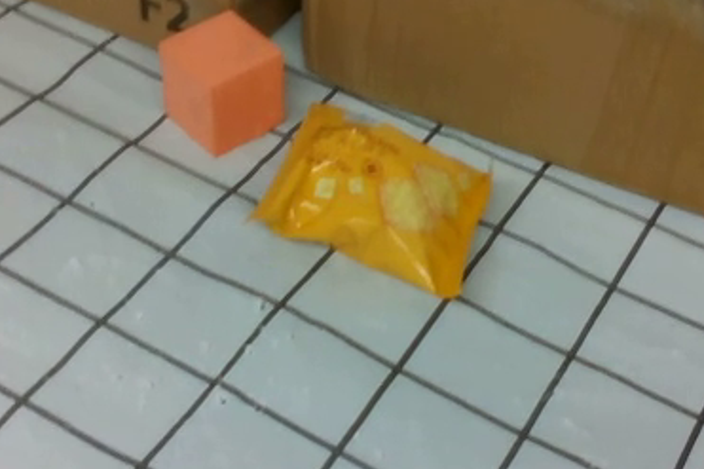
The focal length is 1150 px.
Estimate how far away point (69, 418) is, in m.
0.364
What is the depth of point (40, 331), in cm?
38.5
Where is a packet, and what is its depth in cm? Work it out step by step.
Location: (359, 187)
Endpoints: (285, 161), (473, 233)
Apparent span = sqrt((473 - 285)^2 + (233 - 161)^2) = 201 px
True span ≈ 7.3 cm
Depth = focal length * true span / apparent span = 1150 * 7.3 / 201 = 41.8 cm
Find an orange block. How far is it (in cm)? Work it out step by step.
Location: (224, 69)
Endpoints: (197, 24), (251, 139)
Apparent span = sqrt((251 - 197)^2 + (139 - 24)^2) = 127 px
True span ≈ 4.8 cm
Depth = focal length * true span / apparent span = 1150 * 4.8 / 127 = 43.5 cm
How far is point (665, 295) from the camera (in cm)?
41.7
